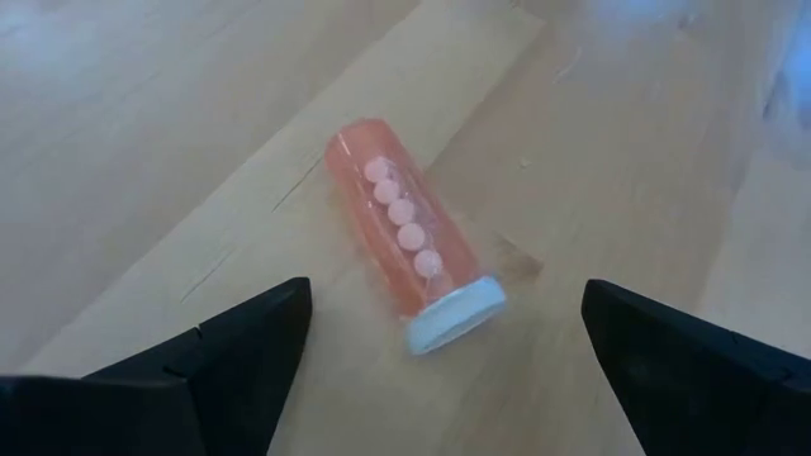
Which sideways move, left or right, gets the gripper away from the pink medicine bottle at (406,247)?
right
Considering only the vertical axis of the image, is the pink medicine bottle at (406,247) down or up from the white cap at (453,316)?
up
